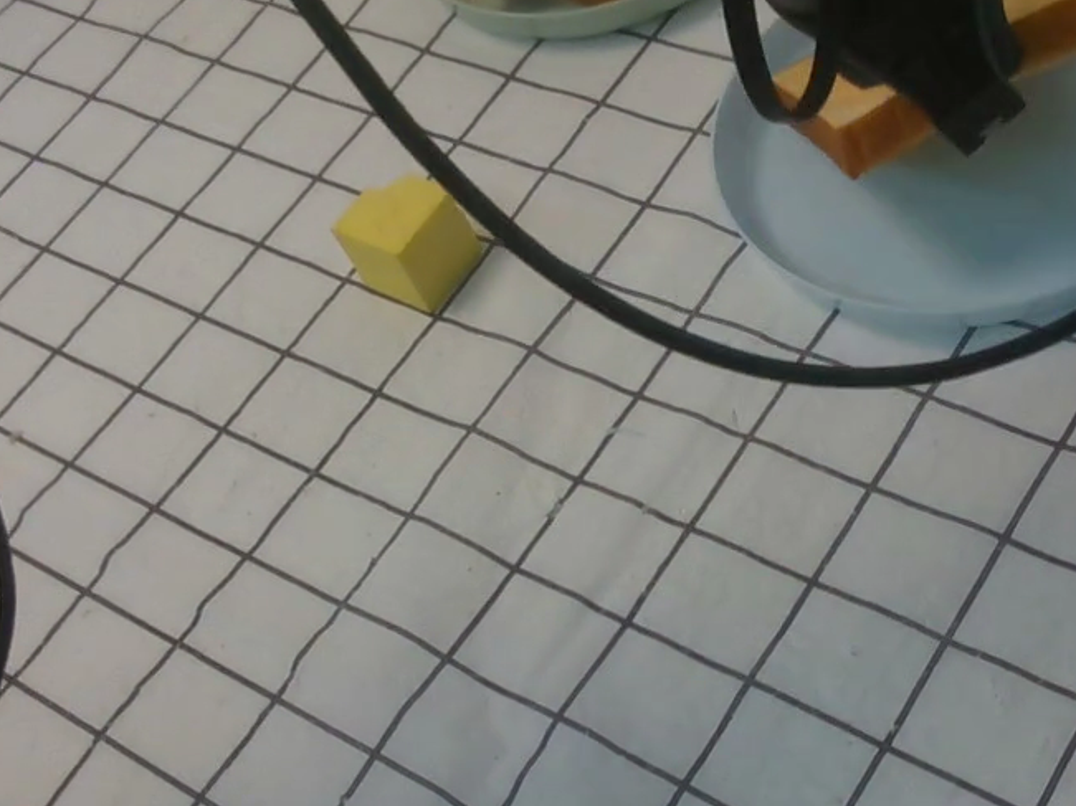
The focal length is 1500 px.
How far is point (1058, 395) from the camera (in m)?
0.499
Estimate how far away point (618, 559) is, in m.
0.507
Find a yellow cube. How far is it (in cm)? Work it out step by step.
Location: (407, 240)
Endpoints: (361, 194), (456, 289)
Apparent span = √((456 - 361)² + (289 - 194)²) = 134 px
Actual span ≈ 5.0 cm
Depth = focal length × actual span / apparent span = 1500 × 5.0 / 134 = 56.0 cm
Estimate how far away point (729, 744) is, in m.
0.463
